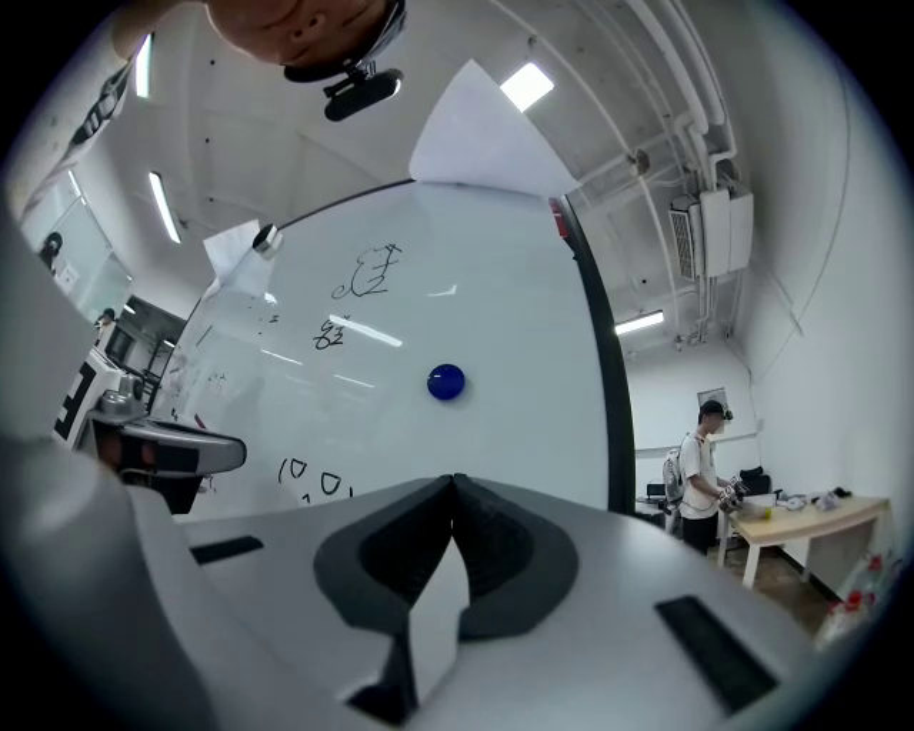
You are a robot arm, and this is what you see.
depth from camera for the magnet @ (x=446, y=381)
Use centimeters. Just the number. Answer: 16.3
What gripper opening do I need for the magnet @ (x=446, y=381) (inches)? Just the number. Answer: 1.1
